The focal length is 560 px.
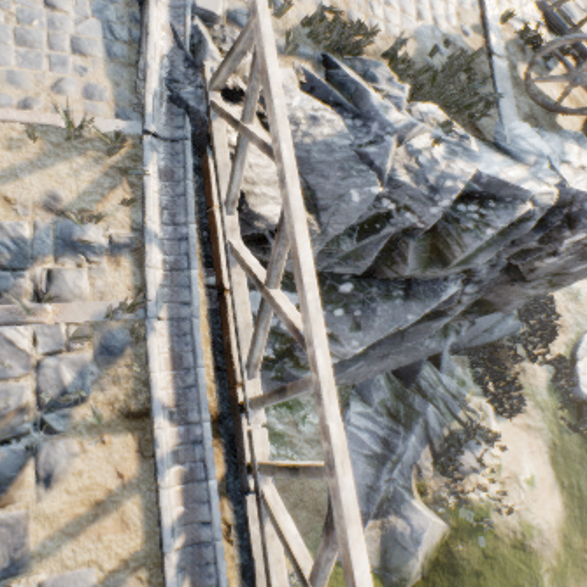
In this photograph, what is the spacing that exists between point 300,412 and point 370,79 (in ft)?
25.9

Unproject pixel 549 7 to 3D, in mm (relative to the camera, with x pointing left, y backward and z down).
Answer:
(-2976, -6409, -3363)

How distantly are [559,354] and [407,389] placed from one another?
692cm

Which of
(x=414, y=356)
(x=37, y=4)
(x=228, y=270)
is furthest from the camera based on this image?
(x=414, y=356)

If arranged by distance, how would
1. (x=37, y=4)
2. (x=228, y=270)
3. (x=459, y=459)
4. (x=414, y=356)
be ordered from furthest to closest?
(x=459, y=459) > (x=414, y=356) > (x=37, y=4) > (x=228, y=270)

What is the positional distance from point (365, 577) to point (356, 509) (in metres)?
0.31

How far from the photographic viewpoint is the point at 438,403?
14.2m

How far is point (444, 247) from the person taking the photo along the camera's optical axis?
22.5ft

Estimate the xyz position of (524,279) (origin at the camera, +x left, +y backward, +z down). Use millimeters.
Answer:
(-3330, -8469, -264)

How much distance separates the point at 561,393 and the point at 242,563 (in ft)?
52.8

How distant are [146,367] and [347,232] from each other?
9.73 feet

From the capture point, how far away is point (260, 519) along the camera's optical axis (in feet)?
13.0

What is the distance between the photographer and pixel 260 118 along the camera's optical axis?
494 centimetres

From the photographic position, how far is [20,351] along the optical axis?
364cm

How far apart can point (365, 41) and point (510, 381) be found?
12.9 m

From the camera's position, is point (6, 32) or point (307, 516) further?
point (307, 516)

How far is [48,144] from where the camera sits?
402 cm

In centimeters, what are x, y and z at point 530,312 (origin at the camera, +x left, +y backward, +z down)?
(-678, -1701, 43)

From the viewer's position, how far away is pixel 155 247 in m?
4.18

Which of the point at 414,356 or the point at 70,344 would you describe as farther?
the point at 414,356

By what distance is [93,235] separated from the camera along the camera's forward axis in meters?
4.04

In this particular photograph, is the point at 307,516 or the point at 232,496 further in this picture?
the point at 307,516

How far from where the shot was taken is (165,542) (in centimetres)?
377
